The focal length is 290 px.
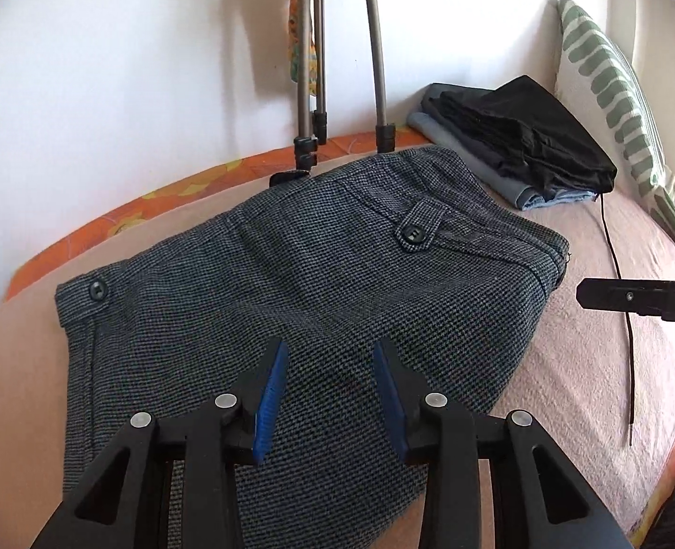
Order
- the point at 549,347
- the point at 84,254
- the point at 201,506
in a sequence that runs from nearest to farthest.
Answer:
the point at 201,506 → the point at 549,347 → the point at 84,254

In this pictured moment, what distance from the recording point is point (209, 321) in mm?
177

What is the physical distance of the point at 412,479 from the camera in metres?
0.10

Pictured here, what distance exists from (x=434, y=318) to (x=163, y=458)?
0.13 meters

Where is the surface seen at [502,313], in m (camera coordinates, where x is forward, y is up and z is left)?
(0.147, -0.022, -0.093)

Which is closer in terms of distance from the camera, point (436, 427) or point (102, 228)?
point (436, 427)

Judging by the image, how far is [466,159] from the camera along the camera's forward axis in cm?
31.2

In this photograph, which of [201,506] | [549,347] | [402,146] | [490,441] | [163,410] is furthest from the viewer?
[402,146]

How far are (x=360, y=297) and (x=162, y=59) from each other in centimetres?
32.1

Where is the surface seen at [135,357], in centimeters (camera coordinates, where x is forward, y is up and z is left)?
(15.3, -5.4, 13.1)

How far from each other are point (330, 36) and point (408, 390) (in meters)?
0.36

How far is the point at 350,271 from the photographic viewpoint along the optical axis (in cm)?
19.6

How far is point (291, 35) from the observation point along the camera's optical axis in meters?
0.23

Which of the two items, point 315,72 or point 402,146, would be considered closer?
point 315,72

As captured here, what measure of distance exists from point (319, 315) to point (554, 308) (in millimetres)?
194

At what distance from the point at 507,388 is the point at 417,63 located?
400 millimetres

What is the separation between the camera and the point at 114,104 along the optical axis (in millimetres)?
217

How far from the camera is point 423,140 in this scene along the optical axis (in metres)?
0.38

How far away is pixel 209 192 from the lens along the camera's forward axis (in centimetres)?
31.2

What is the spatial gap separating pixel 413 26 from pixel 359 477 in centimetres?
45.5

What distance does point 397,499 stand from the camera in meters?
0.10

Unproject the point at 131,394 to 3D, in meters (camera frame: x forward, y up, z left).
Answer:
(0.138, -0.074, 0.127)

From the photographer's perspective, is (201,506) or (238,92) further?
(238,92)
